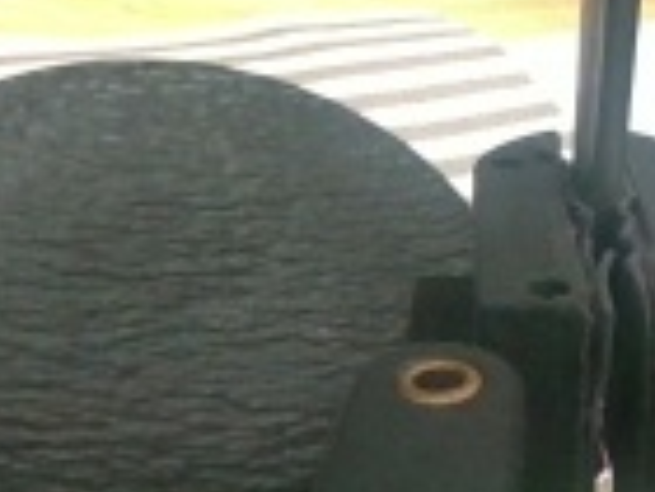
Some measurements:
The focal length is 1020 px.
The estimated depth of pixel (610, 128) from the camera is 9.6 cm.
The camera's distance to pixel (353, 91) comes out to 44.6 cm.
From the lens, pixel (269, 203) is about 37.0 cm away.
Pixel (77, 82) has a depth from the camera of 37.5 cm.
Comparing pixel (484, 138) with pixel (563, 452), the object at greater depth is pixel (484, 138).
The scene depth at pixel (563, 386) is 8.0 cm.
Measured point to point, pixel (77, 82) and pixel (353, 91) are 12.3 cm apart.
